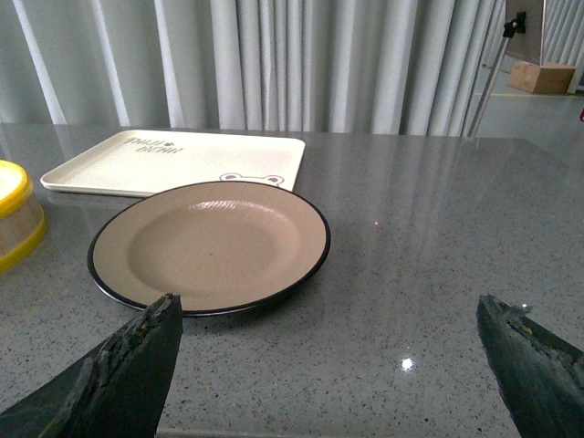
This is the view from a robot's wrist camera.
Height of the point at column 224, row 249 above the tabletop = 18 millimetres
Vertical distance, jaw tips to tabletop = 165 millimetres
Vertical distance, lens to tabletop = 236 millimetres
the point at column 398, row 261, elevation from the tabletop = 0 millimetres
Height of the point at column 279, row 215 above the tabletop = 37 millimetres
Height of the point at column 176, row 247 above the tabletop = 20 millimetres
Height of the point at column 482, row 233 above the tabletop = 0 millimetres
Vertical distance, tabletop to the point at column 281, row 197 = 48 millimetres
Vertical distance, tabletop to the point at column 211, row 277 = 17 millimetres
